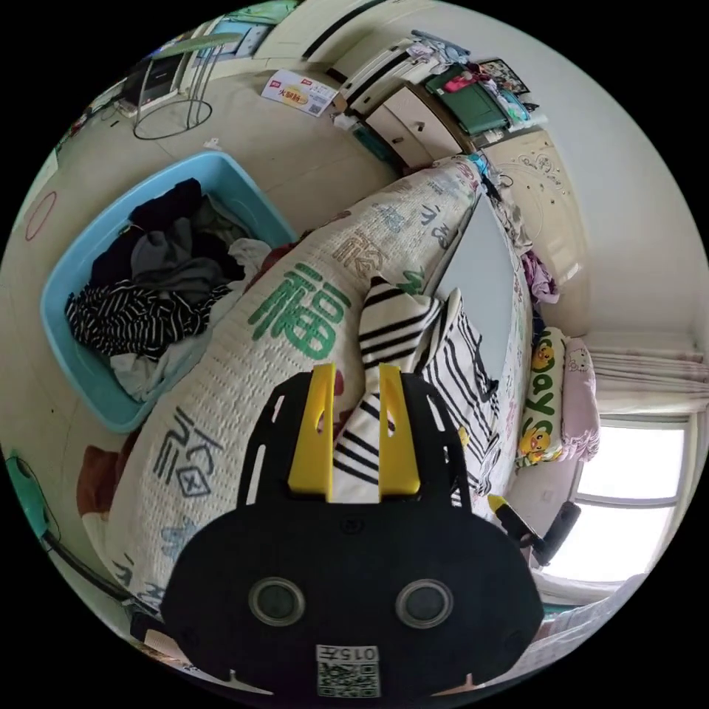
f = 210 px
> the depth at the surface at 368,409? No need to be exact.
22 centimetres
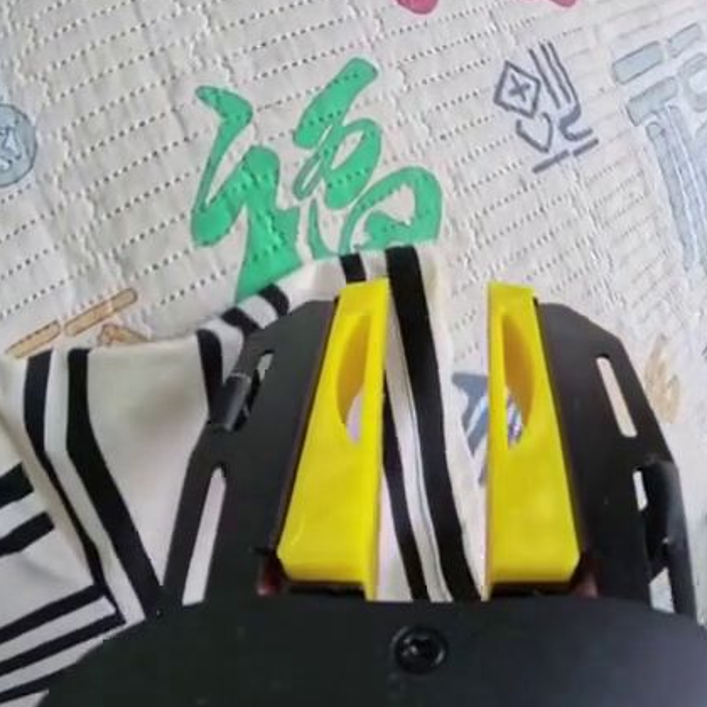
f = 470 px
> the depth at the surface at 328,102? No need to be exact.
17 centimetres
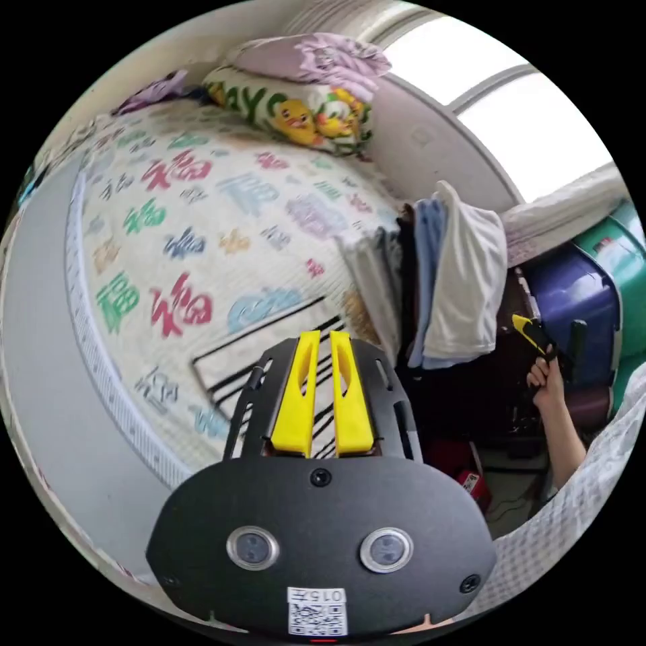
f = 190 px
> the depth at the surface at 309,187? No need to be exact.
46 centimetres
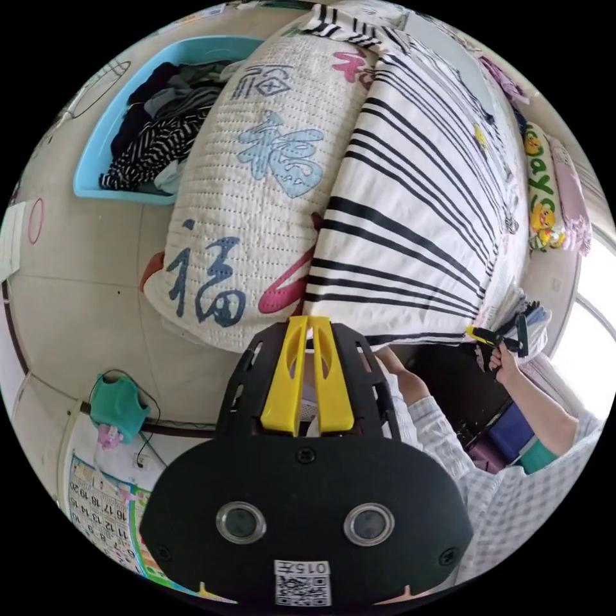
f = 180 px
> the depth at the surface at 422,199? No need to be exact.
18 centimetres
